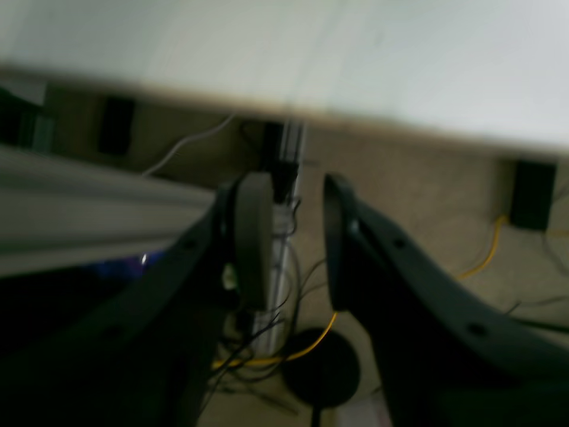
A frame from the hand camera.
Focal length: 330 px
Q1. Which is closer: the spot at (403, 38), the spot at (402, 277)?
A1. spot at (402, 277)

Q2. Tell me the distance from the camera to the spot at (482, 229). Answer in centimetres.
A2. 82.7

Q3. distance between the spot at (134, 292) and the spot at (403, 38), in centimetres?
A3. 15.3

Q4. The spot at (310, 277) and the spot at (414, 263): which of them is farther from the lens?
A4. spot at (310, 277)

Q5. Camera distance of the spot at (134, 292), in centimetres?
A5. 6.7

